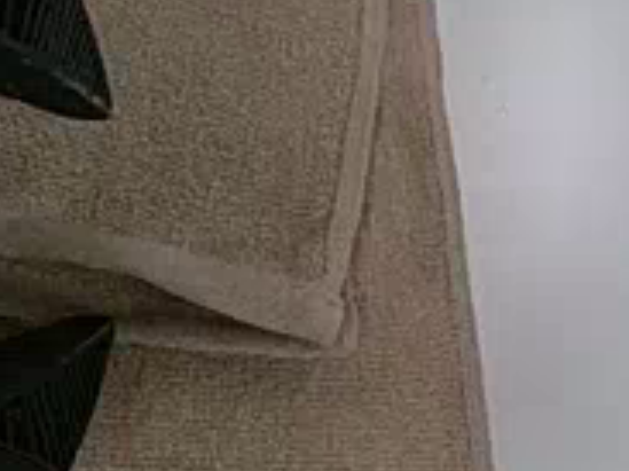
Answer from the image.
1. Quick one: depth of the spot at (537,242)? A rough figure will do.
about 27 cm
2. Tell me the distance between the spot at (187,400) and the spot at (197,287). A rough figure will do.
about 3 cm
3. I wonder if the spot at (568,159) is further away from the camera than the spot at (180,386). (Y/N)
Y
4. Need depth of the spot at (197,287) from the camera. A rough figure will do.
about 22 cm
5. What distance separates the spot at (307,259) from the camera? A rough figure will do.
about 24 cm
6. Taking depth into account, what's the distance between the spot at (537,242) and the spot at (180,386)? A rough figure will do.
about 14 cm
